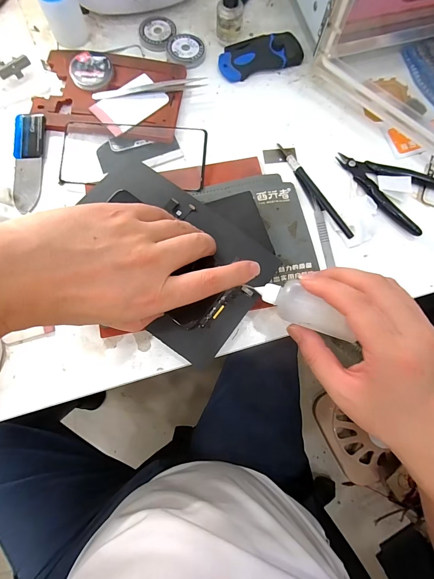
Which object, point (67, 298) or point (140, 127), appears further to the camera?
point (140, 127)

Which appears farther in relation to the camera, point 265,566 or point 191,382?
point 191,382

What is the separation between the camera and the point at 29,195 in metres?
0.314

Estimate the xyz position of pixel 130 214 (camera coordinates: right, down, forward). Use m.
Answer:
(-0.057, -0.049, 0.188)

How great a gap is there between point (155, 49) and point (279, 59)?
154 millimetres

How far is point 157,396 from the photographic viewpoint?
981 mm

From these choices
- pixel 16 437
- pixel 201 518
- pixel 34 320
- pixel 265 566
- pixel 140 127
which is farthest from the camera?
pixel 16 437

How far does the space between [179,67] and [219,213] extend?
21.5 centimetres

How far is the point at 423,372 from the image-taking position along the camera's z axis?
7.02 inches

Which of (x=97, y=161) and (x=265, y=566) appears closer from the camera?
(x=265, y=566)

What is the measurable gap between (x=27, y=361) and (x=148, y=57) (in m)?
0.381

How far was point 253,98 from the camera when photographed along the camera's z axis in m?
0.353

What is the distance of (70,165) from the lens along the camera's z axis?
0.321 m

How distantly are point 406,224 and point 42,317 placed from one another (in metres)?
0.344

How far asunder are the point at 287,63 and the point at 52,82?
287mm

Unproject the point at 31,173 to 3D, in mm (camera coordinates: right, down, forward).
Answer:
(-207, -129, 321)

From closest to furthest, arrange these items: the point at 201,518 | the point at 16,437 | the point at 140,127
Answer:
the point at 201,518 → the point at 140,127 → the point at 16,437

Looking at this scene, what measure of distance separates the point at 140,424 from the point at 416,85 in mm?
1045

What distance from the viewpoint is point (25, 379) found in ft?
0.909

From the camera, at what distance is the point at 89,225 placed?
169 millimetres

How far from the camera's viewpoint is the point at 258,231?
28.0 cm

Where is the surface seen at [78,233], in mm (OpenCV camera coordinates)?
(-79, -32, 164)

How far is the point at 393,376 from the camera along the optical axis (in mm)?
179
